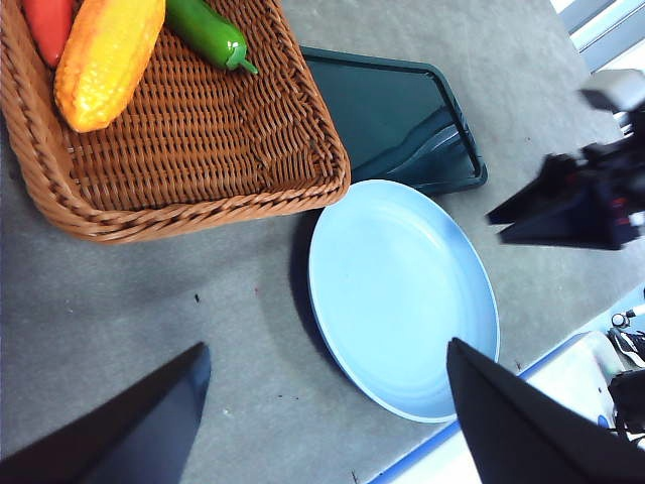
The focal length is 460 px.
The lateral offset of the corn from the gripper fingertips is 12.7 cm to the left.
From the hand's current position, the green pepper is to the left.
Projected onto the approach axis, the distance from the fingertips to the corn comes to 18.7 cm.
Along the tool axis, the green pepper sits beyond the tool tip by 26.1 cm.
